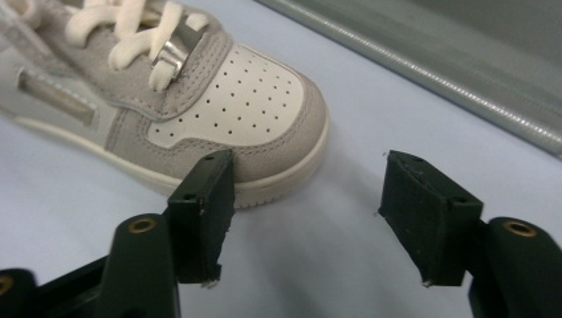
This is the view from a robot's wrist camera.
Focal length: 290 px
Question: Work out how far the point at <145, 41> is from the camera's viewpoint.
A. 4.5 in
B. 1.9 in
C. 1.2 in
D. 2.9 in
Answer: A. 4.5 in

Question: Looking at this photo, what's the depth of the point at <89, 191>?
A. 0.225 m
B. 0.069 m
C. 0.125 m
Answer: C. 0.125 m

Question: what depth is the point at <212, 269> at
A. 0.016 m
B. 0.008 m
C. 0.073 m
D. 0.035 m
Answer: C. 0.073 m

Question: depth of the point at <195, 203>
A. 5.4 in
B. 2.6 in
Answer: B. 2.6 in

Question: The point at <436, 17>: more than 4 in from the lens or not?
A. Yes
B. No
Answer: A. Yes

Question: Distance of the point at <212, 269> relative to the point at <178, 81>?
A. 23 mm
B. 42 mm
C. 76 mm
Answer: C. 76 mm

